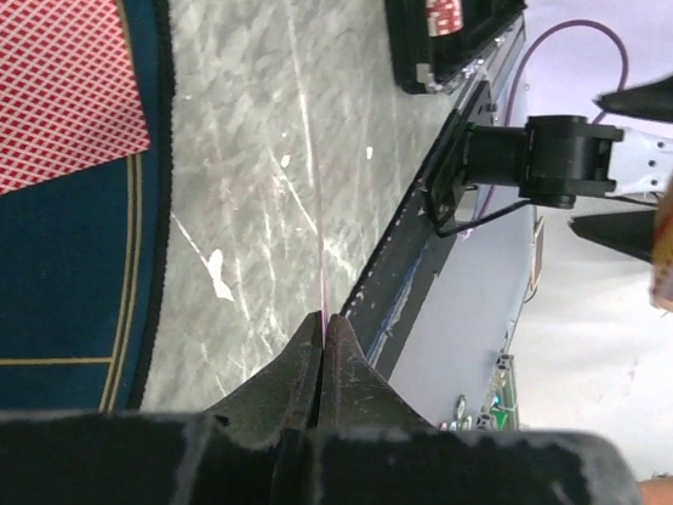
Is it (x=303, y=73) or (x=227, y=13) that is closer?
(x=227, y=13)

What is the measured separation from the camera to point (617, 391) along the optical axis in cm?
168.1

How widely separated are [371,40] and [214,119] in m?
0.173

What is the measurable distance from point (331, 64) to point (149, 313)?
0.666 ft

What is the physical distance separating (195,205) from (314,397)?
19.5 centimetres

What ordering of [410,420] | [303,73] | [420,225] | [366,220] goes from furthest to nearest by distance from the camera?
1. [420,225]
2. [366,220]
3. [303,73]
4. [410,420]

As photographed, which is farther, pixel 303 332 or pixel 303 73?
pixel 303 73

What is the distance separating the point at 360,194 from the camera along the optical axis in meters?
0.404

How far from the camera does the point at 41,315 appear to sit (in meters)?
0.199

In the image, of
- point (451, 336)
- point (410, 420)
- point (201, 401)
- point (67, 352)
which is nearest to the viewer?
point (410, 420)

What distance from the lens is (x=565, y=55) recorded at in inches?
29.12

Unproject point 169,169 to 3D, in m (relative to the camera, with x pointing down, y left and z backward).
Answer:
(-0.038, 0.076, -0.242)

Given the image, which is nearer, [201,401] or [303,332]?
[303,332]

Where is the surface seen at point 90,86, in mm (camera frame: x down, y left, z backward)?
(-63, 94, -202)

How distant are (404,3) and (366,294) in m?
0.225

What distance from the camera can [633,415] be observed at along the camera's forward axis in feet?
5.724

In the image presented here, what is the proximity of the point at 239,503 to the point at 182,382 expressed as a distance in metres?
0.240

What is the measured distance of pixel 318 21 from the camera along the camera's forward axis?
1.082 feet

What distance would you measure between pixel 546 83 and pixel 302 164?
598 mm

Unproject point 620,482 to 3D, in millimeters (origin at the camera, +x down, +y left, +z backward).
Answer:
(14, -17, -31)

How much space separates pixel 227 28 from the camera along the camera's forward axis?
265 millimetres

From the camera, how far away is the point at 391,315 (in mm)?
477

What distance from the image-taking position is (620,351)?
1.540 m
